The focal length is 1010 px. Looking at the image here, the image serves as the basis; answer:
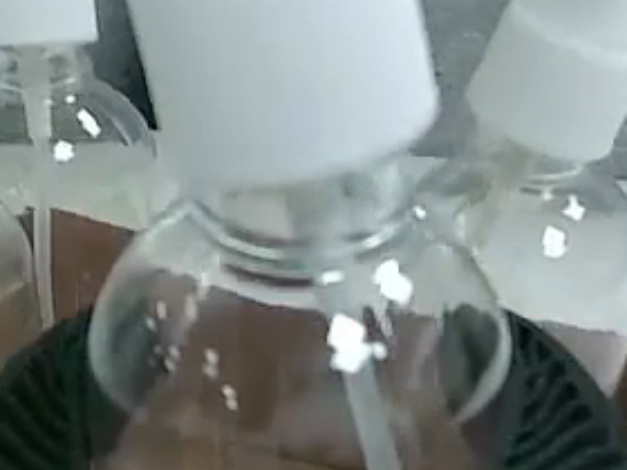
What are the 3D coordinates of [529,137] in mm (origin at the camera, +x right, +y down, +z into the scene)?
(31, -14, 146)

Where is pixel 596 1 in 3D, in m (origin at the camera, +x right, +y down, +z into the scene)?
(0.038, -0.031, 0.135)

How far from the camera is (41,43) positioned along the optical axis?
177mm

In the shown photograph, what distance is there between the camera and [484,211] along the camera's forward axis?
0.512ft

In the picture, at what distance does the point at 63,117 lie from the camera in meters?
0.19

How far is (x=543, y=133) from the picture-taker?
0.473 feet

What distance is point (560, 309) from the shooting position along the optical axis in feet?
0.52

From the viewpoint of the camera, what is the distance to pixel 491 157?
153 mm

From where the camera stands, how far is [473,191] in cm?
15.7

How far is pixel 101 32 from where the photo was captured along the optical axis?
1.249 feet

